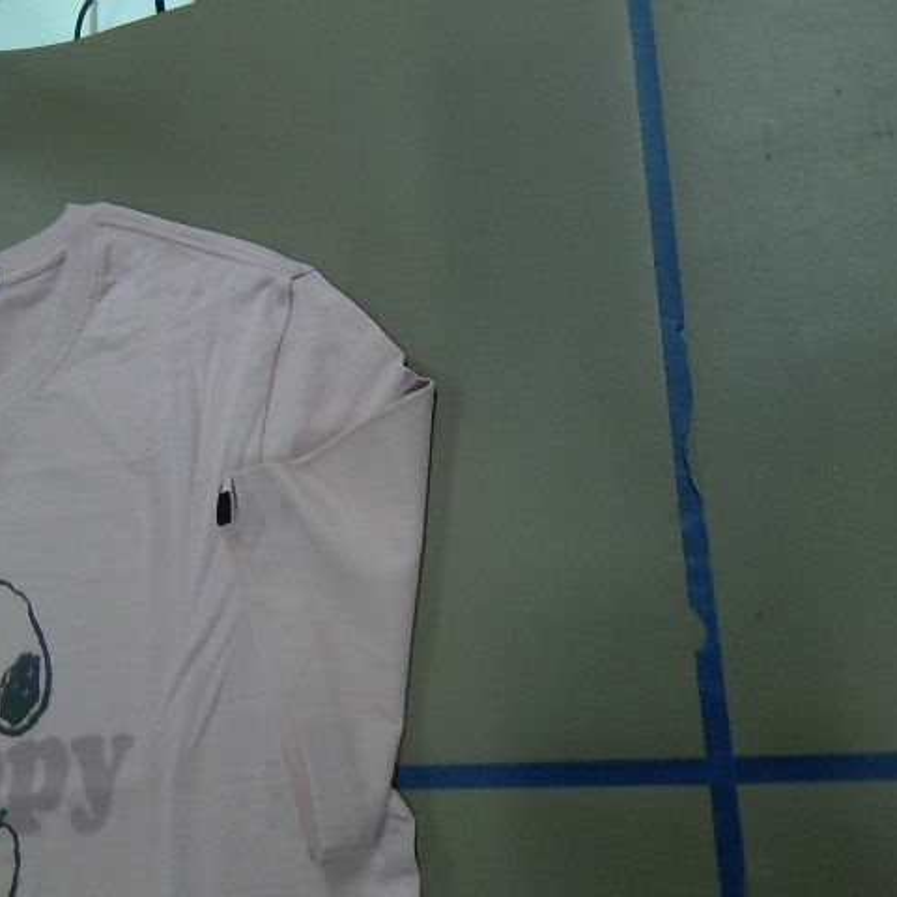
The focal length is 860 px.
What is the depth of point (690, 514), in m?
0.347
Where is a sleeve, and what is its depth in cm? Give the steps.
Pixel: (326, 531)
Endpoints: (295, 802), (345, 300)
Size in pixels = √((345 − 295)² + (802 − 300)²) = 504 px
Physical size ≈ 22.2 cm
Distance from the camera = focal length × physical size / size in pixels = 860 × 22.2 / 504 = 37.9 cm
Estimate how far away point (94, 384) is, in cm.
44.5
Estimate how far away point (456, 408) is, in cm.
38.5
